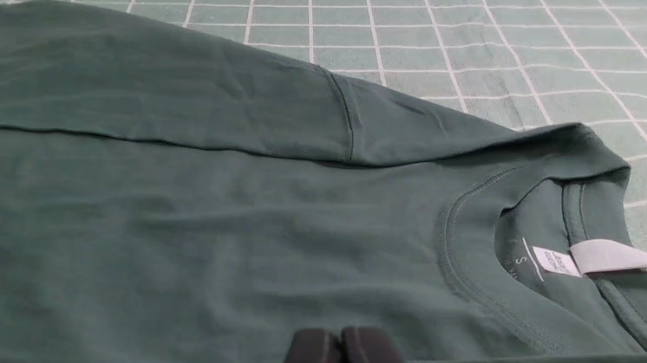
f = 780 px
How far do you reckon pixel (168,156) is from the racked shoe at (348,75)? Not found.
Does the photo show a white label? Yes.
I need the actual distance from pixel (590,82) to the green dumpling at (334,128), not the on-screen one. Not in the image.
